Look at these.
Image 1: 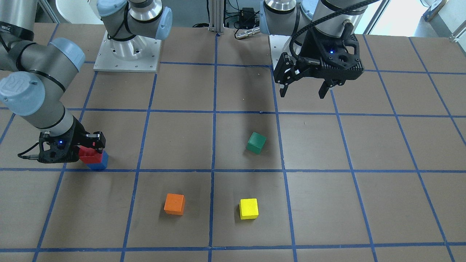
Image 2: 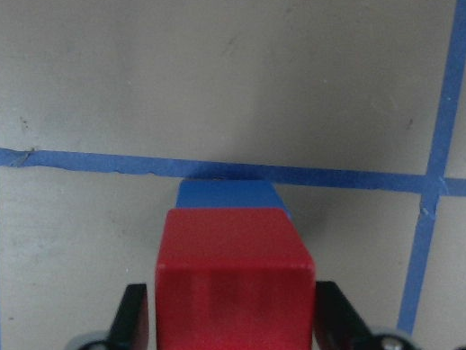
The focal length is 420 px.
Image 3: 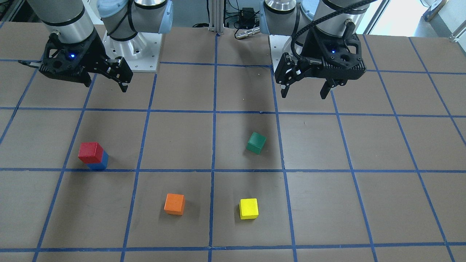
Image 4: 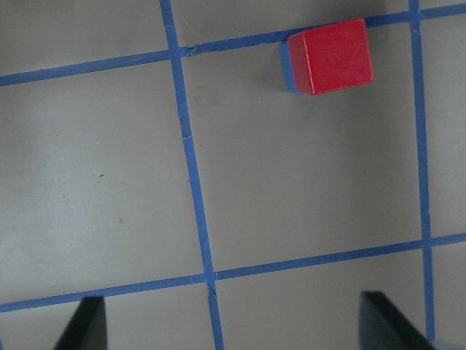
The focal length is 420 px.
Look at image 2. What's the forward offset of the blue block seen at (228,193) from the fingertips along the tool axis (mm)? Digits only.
39
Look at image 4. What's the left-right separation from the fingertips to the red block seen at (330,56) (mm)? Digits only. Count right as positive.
89
